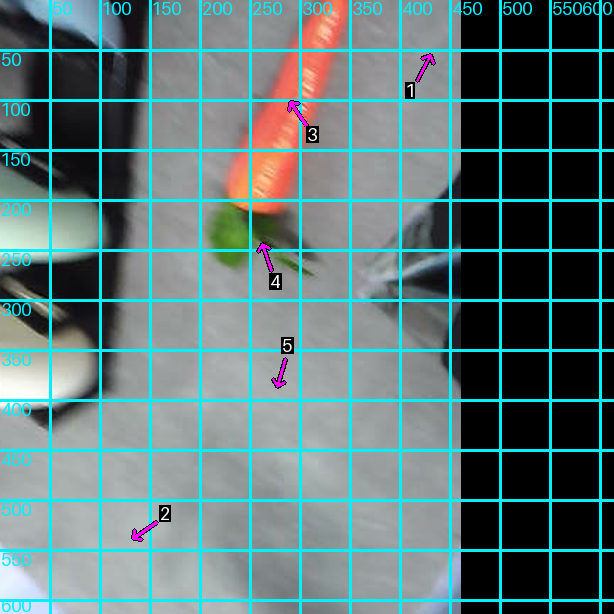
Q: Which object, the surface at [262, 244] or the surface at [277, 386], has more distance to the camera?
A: The surface at [277, 386] is farther.
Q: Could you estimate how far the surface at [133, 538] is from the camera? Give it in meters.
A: It's roughly 0.708 m from the lens.
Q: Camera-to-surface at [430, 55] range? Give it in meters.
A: The camera is 0.339 m from the surface at [430, 55].
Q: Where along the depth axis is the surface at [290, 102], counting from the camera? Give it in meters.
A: It's roughly 0.376 m from the lens.
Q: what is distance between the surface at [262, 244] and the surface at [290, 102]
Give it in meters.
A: About 0.093 m, straight-line.
